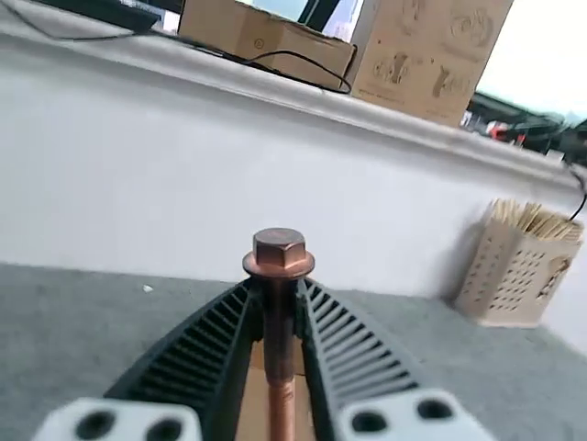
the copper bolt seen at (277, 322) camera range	12.4 centimeters
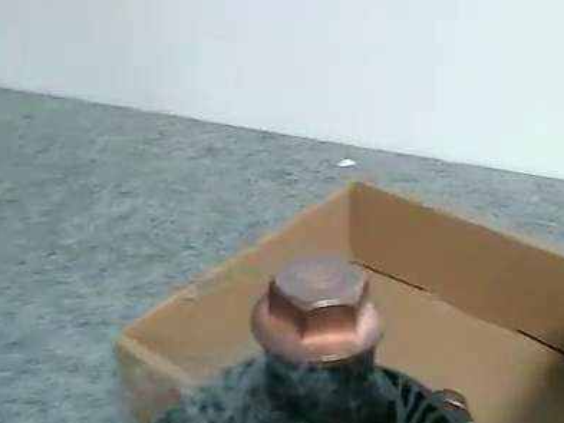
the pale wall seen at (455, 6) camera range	41.0 centimeters
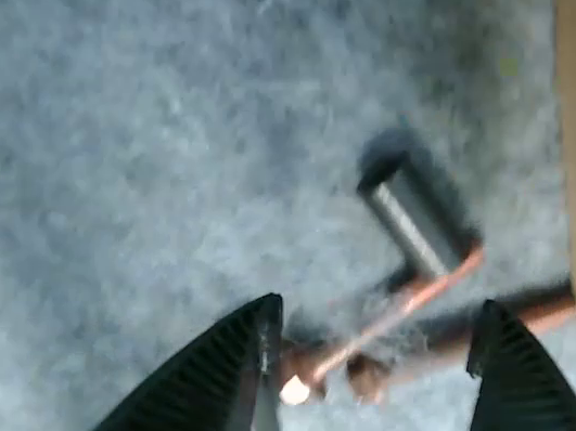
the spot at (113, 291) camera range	16.1 centimeters
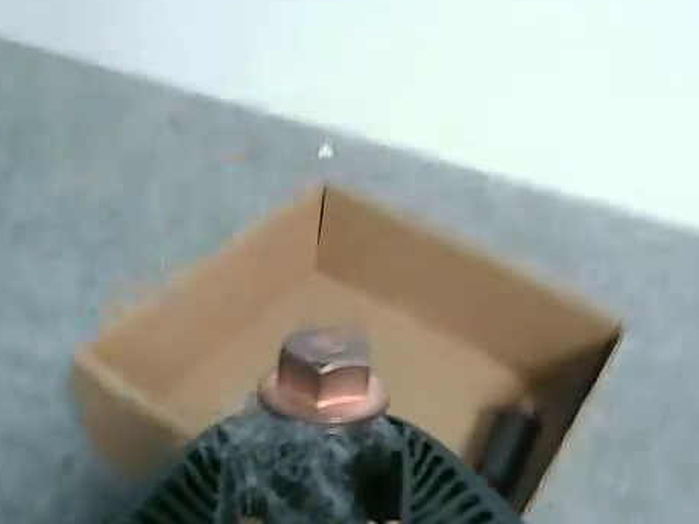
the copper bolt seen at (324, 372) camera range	10.2 centimeters
